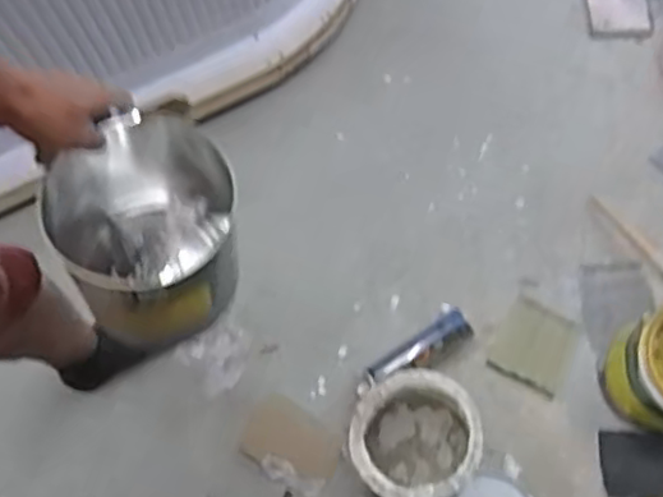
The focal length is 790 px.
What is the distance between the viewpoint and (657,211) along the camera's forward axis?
130.6 centimetres

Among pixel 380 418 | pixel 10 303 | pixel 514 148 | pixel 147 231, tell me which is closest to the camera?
pixel 10 303

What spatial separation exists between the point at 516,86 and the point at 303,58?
390 mm

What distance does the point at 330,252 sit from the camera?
134.4 centimetres

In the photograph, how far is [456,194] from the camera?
4.485 feet

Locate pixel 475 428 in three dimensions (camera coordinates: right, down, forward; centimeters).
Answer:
(18.7, 23.2, 102.4)

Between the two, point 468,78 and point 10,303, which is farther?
point 468,78

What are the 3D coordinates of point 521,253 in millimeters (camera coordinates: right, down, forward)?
(324, 9, 1327)

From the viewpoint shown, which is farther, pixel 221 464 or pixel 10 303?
pixel 221 464

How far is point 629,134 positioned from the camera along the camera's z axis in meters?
1.36

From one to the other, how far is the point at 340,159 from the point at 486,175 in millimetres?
262

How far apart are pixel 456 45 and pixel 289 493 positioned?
83.8 centimetres

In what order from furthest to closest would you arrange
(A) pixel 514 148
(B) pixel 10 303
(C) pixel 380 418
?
(A) pixel 514 148 > (C) pixel 380 418 > (B) pixel 10 303

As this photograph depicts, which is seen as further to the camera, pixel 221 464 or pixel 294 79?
pixel 294 79

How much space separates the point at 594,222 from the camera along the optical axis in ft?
4.32

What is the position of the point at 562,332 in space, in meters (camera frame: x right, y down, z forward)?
(0.372, 0.135, 1.262)

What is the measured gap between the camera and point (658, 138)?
4.450 ft

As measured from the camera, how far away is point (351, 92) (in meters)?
1.45

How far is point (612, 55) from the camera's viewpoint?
1.42m

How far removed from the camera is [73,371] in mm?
1212

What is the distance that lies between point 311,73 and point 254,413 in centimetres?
62.6

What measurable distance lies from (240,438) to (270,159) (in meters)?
0.49

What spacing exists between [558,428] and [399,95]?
0.64 m
